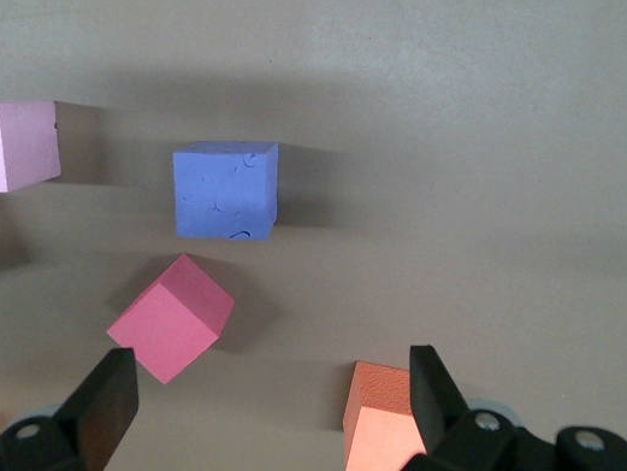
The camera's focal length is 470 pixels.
If a robot that mixes up left and right were told to grab the one on the right in this view, which of the purple-blue block at x=225, y=181 or the orange block at x=383, y=440 would it grab? Answer: the purple-blue block
To push the purple-blue block at x=225, y=181 away from the orange block at x=383, y=440, should I put my hand on the right or left side of the purple-blue block at x=225, y=181, as seen from the camera? Answer: right
Pushing the pink block at x=177, y=317 rightward: does that bring it nearer the image centre? Answer: yes
